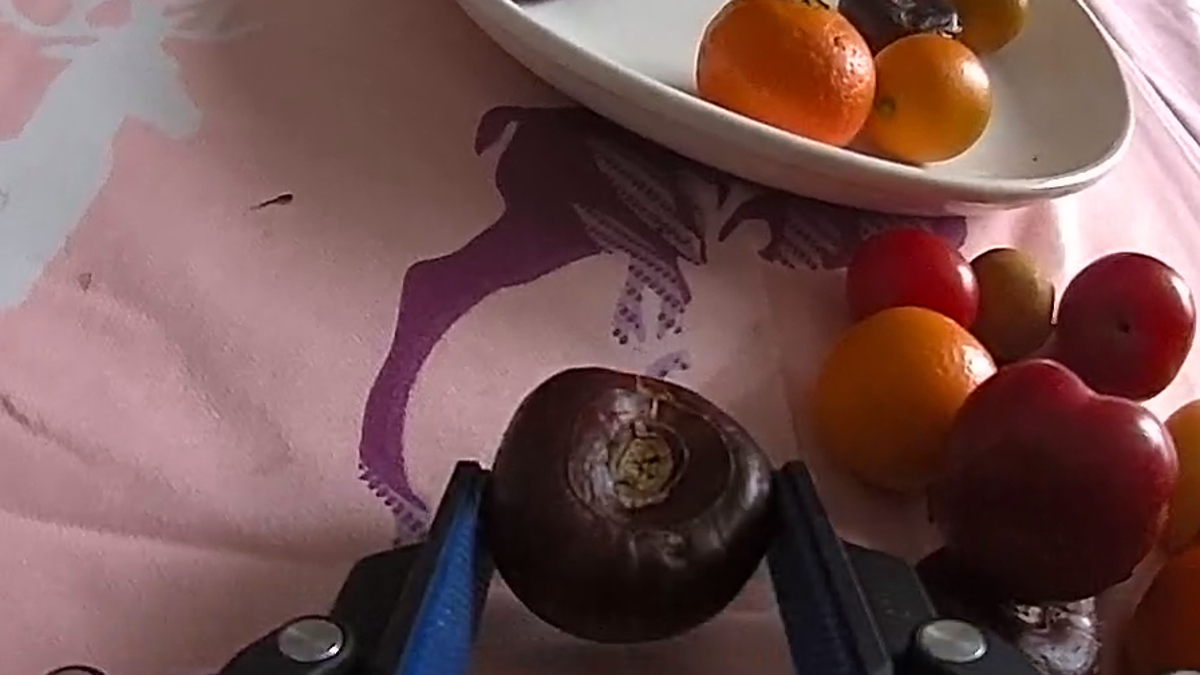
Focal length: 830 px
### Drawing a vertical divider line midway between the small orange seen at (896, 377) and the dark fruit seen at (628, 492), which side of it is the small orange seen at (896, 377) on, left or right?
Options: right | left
right

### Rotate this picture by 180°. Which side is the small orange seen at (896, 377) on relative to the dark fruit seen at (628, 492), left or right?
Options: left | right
left

